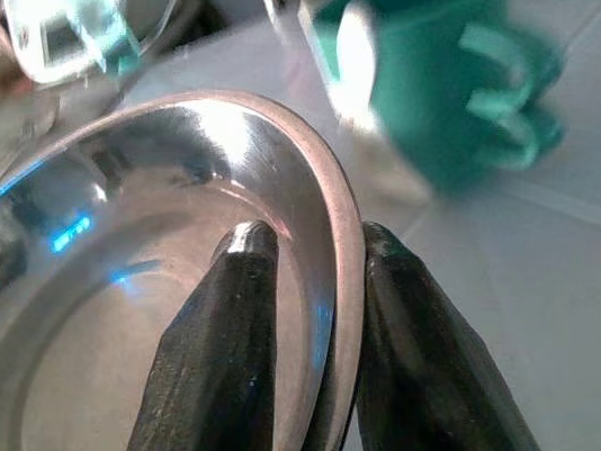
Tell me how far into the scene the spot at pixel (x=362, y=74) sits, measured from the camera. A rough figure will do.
18 cm.

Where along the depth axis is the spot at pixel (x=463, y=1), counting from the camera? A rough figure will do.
16 cm.

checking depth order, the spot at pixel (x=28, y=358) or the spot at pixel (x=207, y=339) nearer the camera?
The spot at pixel (x=207, y=339).

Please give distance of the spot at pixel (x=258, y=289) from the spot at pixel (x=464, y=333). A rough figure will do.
3 cm.

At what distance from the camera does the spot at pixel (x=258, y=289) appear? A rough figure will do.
7 cm.

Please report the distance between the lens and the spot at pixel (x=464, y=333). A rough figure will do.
7 cm.

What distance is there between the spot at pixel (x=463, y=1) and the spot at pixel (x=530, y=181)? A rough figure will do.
9 cm.

